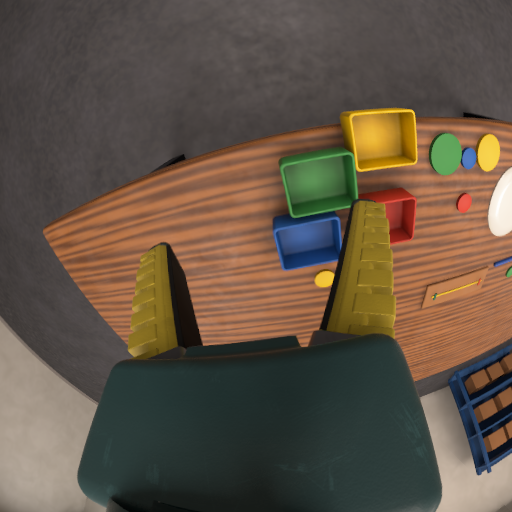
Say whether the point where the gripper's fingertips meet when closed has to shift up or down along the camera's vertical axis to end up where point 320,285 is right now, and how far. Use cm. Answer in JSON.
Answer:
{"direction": "down", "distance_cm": 6.6}

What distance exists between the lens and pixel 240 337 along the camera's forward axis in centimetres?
56.5

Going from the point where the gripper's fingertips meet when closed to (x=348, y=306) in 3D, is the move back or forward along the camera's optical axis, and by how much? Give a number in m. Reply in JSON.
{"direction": "back", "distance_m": 0.073}

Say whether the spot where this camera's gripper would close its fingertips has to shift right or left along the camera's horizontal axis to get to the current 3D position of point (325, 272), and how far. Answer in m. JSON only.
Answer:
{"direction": "right", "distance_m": 0.126}

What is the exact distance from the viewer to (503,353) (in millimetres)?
2408

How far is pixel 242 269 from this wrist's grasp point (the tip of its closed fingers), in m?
0.305

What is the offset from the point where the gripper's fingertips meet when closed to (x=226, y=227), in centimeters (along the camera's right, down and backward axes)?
(-5.1, -3.8, -25.2)

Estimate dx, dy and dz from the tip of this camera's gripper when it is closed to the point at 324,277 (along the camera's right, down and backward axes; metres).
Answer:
(0.125, 0.049, -0.295)

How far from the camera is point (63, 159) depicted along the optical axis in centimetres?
103.5

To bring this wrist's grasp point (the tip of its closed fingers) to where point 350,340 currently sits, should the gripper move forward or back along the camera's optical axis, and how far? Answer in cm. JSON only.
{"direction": "back", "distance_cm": 9.3}

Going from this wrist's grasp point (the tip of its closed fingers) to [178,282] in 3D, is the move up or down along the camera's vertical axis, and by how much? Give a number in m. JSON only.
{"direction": "down", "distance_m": 0.022}

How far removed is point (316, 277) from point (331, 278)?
2.9 cm

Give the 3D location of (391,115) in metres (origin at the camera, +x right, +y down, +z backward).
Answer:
(0.197, -0.204, -0.269)

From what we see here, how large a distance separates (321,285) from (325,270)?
0.034m

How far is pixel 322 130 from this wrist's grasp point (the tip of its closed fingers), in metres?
0.250

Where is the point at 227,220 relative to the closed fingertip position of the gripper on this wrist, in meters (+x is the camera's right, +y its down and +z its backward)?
(-0.049, -0.049, -0.245)

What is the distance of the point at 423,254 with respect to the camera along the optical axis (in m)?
0.410

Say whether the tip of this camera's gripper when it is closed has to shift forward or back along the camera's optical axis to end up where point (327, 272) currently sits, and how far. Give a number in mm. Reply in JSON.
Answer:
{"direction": "forward", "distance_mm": 291}

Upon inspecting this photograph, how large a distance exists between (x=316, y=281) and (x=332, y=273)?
3.4 centimetres

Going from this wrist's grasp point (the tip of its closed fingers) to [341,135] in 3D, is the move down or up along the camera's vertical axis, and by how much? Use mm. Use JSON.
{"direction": "up", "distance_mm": 163}
